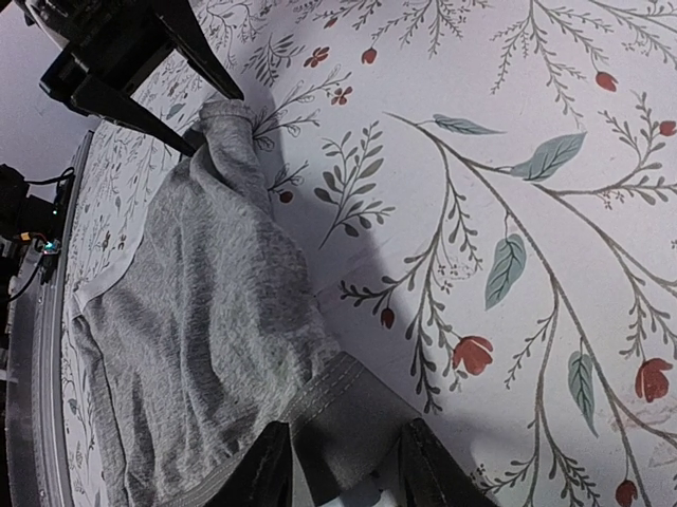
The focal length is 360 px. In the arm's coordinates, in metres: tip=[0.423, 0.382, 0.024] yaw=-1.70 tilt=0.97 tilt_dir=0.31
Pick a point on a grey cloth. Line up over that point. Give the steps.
Grey cloth: pixel (207, 345)
Spot straight below the gripper: (345, 435)
Offset right in the picture ≈ -0.059 m
Offset up in the picture ≈ 0.030 m
Picture right, in the arm's axes = (cos(yaw), sin(yaw)) = (cos(-1.70), sin(-1.70)) = (-0.129, -0.992)
Picture up, in the arm's axes = (-sin(yaw), cos(yaw)) = (0.992, -0.129)
Move = offset right × picture right + offset up × picture up = -0.059 × (-0.129, -0.992) + 0.030 × (0.992, -0.129) = (0.037, 0.055) m
Target = tip + move = (0.423, 0.382) + (0.037, 0.055) = (0.460, 0.437) m
Distance to move = √(0.037² + 0.055²) = 0.066 m
Lined up to begin with (within 0.02 m)? 0.066 ≥ 0.02, so no
